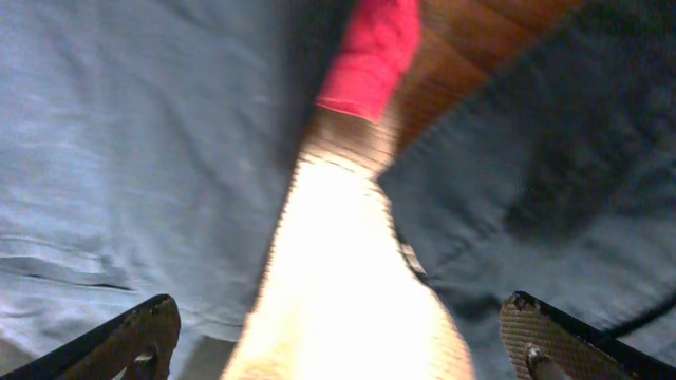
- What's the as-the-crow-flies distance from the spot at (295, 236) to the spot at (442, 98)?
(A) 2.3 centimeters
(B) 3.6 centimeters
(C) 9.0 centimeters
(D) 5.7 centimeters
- (C) 9.0 centimeters
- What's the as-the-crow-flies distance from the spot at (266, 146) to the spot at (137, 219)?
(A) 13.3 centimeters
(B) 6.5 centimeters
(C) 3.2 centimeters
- (B) 6.5 centimeters
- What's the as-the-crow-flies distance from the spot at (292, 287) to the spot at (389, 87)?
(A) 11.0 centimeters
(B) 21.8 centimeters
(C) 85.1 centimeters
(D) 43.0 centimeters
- (A) 11.0 centimeters
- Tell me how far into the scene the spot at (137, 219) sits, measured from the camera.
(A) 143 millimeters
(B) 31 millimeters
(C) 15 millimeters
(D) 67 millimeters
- (A) 143 millimeters
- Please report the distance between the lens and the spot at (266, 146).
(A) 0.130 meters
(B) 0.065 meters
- (A) 0.130 meters
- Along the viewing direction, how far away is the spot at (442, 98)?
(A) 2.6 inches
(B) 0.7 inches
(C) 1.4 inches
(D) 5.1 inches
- (D) 5.1 inches
